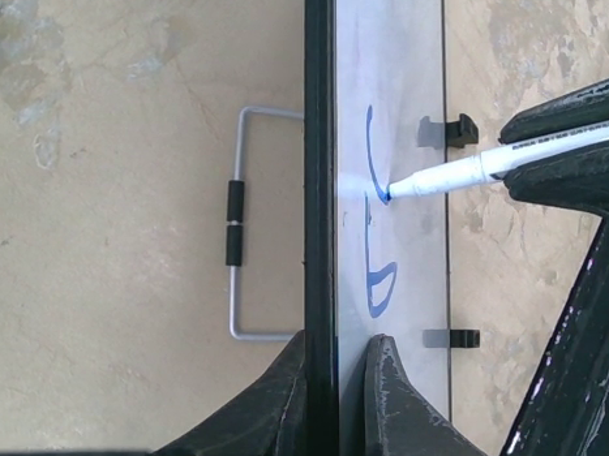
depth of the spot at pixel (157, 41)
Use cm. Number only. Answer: 37.2
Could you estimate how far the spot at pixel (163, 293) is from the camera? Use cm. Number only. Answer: 35.2
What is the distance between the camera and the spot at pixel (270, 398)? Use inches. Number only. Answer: 3.8
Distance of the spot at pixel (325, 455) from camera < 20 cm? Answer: yes
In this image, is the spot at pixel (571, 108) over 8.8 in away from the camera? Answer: no
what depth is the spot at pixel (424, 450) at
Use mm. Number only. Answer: 73
